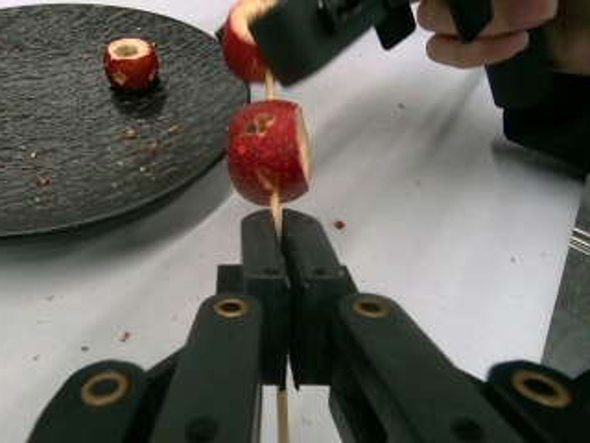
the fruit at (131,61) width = 1 inch
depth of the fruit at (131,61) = 9 inches
